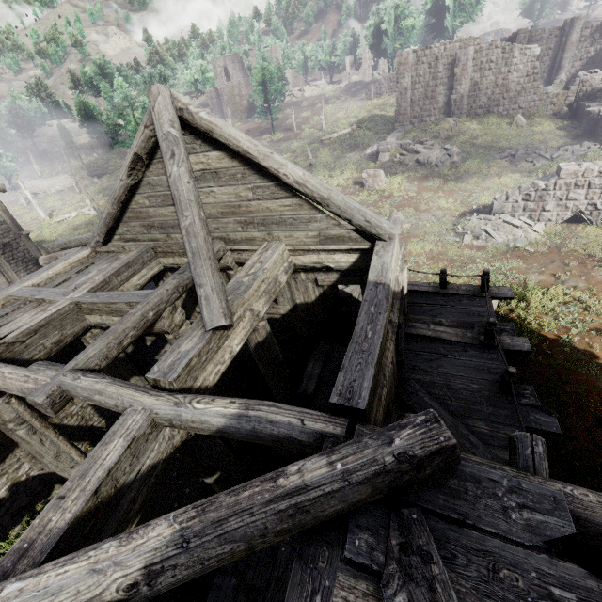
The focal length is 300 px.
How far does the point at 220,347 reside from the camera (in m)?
4.83

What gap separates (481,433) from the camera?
5750mm

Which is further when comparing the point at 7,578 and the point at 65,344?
the point at 65,344

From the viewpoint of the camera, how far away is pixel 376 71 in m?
71.8

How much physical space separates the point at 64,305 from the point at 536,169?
25403 millimetres

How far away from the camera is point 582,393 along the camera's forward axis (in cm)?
788

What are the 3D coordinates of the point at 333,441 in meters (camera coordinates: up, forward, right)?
(-1.32, 2.84, 0.31)

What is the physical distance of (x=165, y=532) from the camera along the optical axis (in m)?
2.14

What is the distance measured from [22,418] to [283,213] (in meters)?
6.45

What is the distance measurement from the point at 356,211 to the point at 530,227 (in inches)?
508

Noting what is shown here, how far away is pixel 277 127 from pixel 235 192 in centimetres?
5369

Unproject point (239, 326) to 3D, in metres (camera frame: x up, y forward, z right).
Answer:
(-0.45, 5.26, -1.08)

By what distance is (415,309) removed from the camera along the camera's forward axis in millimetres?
9180

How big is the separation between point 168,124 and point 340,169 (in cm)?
2094

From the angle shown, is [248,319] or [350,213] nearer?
[248,319]

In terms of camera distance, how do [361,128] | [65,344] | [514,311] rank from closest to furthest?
[65,344]
[514,311]
[361,128]

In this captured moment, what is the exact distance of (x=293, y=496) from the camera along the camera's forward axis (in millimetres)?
2189

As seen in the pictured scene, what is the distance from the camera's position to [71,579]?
2.02 metres

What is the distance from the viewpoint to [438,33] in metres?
48.7

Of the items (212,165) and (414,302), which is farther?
(414,302)

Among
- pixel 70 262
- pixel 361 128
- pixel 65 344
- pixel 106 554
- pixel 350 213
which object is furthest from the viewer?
pixel 361 128

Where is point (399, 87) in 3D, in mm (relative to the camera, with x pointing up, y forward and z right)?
(20539, 28891, 9435)

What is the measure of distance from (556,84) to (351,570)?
150 ft
